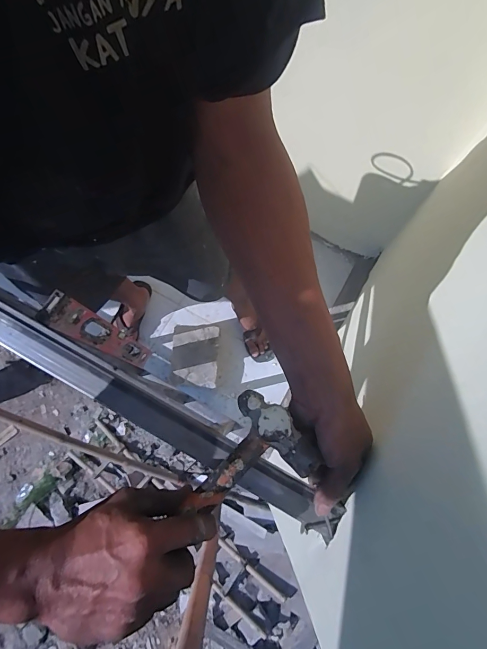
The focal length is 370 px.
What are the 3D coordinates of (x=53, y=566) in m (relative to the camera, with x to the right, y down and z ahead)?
(-0.138, 0.175, 0.265)

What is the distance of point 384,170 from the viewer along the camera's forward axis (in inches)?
39.67

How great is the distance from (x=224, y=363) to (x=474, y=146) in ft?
3.067

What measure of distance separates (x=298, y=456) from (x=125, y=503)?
0.155 meters

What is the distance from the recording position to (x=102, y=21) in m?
0.179

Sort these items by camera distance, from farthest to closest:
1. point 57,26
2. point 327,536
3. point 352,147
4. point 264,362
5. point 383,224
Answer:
point 264,362
point 383,224
point 352,147
point 327,536
point 57,26

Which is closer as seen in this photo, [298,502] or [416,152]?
[298,502]

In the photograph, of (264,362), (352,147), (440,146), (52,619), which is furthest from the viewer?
(264,362)

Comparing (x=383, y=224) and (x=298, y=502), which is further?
(x=383, y=224)

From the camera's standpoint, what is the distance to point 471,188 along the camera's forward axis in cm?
81.1

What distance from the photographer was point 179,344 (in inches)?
48.96

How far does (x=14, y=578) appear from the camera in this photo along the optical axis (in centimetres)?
25.4

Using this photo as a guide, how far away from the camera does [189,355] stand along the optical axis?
1.239 m

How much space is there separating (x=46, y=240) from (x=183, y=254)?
1.019 feet

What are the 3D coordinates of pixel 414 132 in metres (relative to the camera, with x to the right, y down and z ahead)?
(0.397, -0.448, 0.852)

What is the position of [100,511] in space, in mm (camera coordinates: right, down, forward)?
(-115, 151, 295)

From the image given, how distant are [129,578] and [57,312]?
0.488m

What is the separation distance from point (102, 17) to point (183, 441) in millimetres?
345

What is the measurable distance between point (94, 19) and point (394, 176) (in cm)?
99.1

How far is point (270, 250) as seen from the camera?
330mm

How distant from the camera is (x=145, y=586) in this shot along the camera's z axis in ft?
0.855

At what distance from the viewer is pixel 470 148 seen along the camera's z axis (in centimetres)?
78.8
